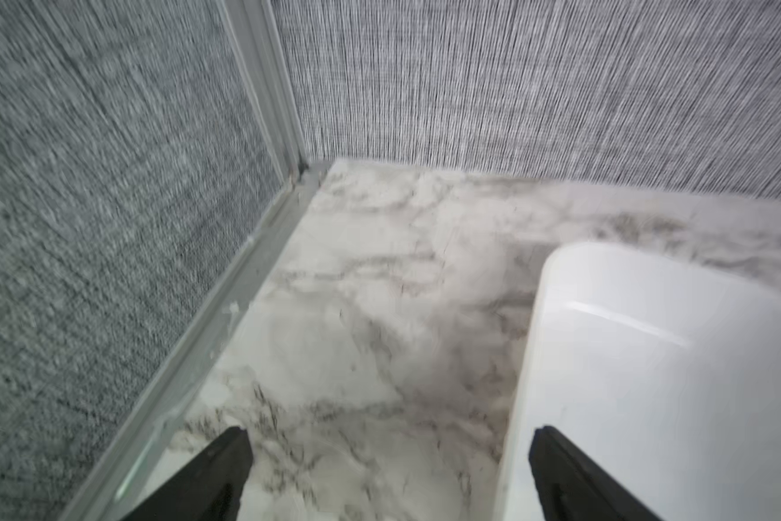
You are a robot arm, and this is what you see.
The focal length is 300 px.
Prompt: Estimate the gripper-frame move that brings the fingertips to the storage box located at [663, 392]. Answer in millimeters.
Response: right: 208, down: 88, forward: 98

